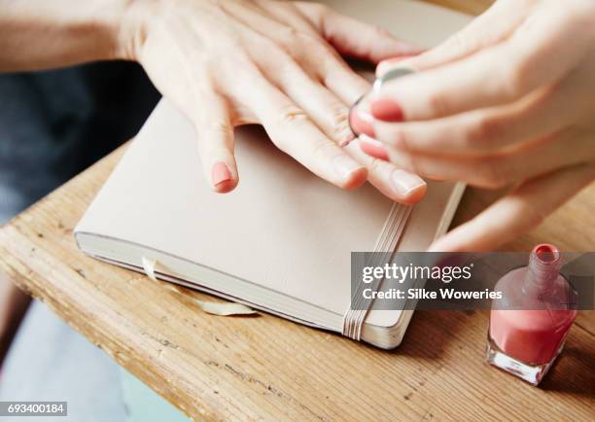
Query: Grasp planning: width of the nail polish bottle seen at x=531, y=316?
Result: 3.3 cm
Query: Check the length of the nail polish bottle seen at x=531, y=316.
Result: 5.5 cm
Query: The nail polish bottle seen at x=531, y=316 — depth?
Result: 41.7 cm
